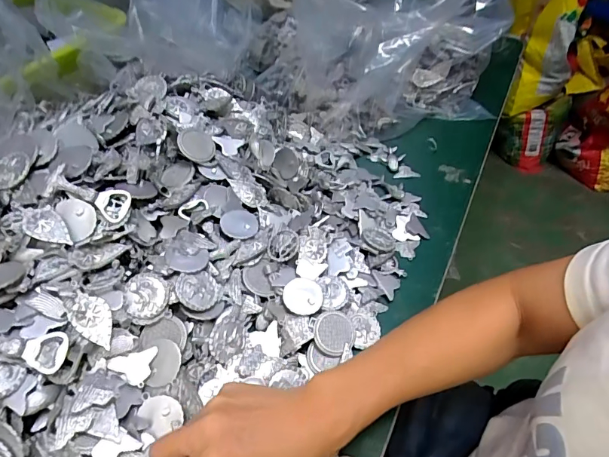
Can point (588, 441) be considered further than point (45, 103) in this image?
No

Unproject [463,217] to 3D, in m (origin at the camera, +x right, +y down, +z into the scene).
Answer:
(0.196, -0.013, 0.519)

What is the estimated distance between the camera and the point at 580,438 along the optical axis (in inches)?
8.80

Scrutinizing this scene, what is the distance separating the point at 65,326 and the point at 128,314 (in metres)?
0.045

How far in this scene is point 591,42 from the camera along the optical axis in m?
1.579

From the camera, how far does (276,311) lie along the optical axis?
398 mm

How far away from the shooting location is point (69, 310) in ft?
1.130

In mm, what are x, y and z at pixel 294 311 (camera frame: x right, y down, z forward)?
(-9, 76, 396)

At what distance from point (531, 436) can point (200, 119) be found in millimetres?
419

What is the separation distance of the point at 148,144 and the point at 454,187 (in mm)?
377

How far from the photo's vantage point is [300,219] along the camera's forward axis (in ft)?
1.546

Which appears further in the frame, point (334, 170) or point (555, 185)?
point (555, 185)

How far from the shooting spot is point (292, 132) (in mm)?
577

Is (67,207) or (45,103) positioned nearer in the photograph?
(67,207)

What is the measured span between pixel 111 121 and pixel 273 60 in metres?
0.298

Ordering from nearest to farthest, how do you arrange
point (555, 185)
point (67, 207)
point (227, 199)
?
point (67, 207) → point (227, 199) → point (555, 185)

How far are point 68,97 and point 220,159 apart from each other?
29.7 cm

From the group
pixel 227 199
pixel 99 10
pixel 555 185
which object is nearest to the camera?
pixel 227 199

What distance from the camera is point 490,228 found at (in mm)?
1756

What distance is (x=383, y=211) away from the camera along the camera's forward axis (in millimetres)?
506

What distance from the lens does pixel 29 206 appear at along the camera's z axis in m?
0.371

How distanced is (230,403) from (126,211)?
7.91 inches

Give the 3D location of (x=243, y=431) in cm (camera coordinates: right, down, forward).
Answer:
(-3.7, 12.5, 26.6)
